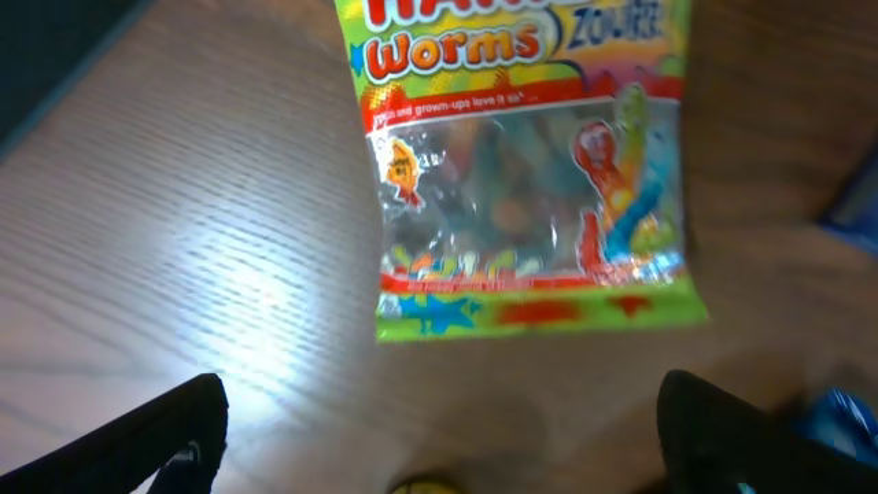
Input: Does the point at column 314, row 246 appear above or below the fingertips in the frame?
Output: Above.
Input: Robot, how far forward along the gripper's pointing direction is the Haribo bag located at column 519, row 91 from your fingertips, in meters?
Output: Roughly 0.10m.
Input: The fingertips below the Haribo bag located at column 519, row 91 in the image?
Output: Yes.
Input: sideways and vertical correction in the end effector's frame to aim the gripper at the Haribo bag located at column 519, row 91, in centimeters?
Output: Right 3cm, up 5cm.
